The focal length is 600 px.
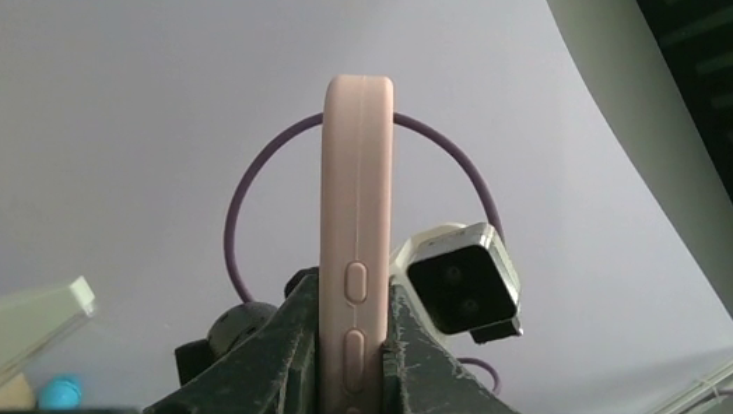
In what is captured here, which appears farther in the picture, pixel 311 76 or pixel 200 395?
pixel 311 76

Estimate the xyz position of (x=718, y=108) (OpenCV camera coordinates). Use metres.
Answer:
(1.472, -0.412, 2.434)

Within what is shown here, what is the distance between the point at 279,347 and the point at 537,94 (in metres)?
0.883

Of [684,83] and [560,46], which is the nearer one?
[560,46]

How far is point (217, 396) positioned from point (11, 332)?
527mm

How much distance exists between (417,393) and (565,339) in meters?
0.875

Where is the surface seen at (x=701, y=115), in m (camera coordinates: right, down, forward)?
(1.412, -0.385, 2.457)

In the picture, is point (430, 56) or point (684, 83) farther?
point (684, 83)

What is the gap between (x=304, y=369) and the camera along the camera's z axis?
9.3 centimetres

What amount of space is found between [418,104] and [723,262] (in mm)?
2161

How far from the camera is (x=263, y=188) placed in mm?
847

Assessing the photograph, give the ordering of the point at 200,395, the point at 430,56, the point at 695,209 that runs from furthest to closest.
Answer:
the point at 695,209
the point at 430,56
the point at 200,395

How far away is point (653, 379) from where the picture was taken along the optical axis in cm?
89.1

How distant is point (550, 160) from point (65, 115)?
2.292ft

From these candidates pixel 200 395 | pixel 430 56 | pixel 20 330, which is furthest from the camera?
pixel 430 56

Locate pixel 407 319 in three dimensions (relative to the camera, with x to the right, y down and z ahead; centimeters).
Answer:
(0.8, 2.1, 11.3)

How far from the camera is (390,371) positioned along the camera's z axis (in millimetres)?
91

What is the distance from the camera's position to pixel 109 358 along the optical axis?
0.815 metres

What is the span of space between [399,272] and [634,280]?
0.748 meters

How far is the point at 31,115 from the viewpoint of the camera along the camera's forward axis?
81.9cm

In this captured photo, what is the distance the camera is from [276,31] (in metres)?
0.863

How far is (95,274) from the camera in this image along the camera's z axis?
817 mm

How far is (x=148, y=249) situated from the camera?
2.710 ft
